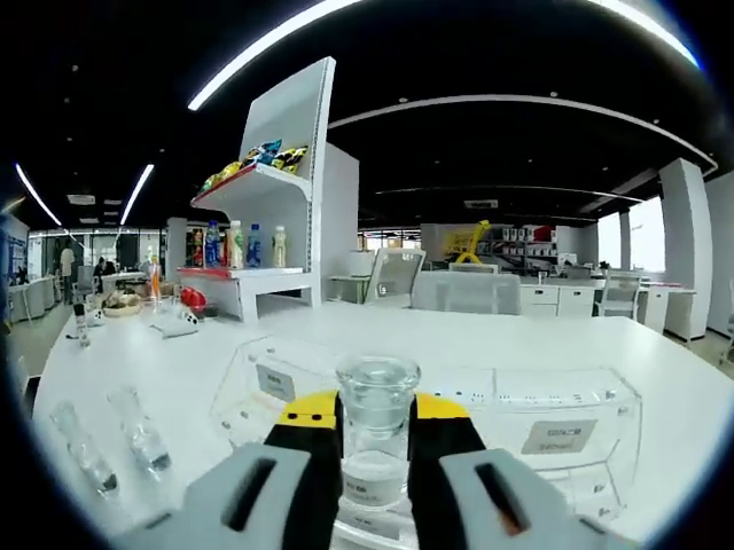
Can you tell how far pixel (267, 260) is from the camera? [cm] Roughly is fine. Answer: 104cm.
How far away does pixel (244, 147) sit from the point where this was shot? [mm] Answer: 1227mm.
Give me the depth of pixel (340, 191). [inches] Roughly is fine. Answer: 126in.
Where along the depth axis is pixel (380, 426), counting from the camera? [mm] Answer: 91mm.
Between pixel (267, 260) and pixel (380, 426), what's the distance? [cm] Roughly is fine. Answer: 108cm.
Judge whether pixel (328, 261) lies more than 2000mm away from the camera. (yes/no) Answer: Yes.
